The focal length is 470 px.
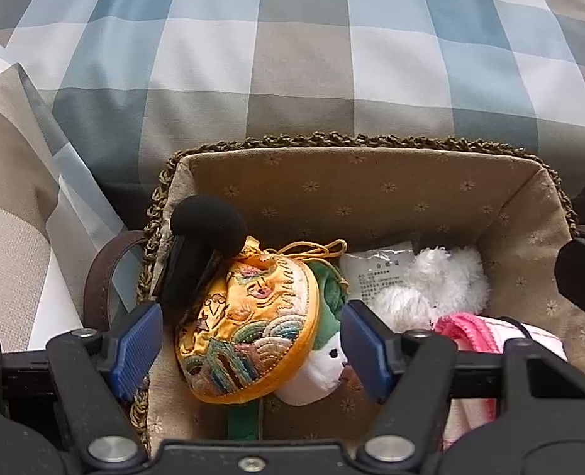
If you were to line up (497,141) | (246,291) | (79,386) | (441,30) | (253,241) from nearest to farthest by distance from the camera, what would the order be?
(79,386) → (246,291) → (253,241) → (497,141) → (441,30)

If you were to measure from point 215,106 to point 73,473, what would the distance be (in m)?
0.240

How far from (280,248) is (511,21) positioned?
0.253 meters

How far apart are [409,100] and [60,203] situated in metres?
0.205

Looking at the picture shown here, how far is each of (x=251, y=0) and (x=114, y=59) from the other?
0.105 m

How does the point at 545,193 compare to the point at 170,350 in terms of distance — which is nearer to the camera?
the point at 170,350

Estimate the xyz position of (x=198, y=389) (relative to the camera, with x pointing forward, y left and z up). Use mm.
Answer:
(209, 43, -71)

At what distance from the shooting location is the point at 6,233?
0.137 metres

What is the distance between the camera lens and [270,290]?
20.9 centimetres

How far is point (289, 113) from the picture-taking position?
0.268 meters

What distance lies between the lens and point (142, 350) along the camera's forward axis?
11.1cm

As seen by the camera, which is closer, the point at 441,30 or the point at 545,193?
the point at 545,193

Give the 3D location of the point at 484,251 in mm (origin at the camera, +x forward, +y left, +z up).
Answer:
(308, -133, -12)

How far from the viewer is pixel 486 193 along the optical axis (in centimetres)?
27.4

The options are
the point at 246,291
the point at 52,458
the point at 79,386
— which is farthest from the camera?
the point at 246,291

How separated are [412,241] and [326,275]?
3.07 inches

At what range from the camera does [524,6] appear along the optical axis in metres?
0.324

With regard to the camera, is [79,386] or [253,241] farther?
[253,241]

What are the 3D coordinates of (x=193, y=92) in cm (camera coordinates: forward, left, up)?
(26.8, 5.9, 8.7)

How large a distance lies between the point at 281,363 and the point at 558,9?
371 millimetres

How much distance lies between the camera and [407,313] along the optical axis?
0.236 m

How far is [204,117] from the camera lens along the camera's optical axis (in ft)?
0.871

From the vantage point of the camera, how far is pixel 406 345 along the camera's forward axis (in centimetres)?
9.9
